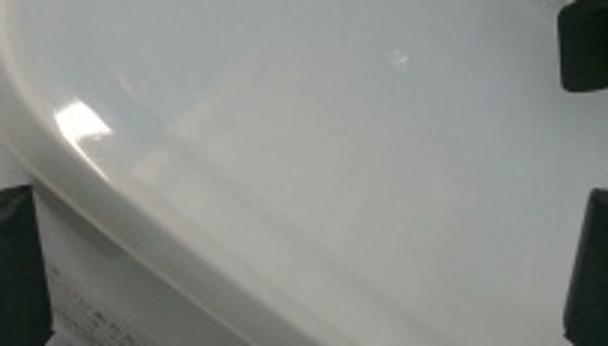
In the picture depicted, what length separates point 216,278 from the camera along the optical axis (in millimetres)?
87

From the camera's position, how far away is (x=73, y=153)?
0.082 meters

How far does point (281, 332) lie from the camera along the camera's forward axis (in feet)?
0.287

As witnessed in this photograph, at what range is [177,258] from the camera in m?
0.087

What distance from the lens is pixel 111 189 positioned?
8.7 cm

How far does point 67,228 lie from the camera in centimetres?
8.9
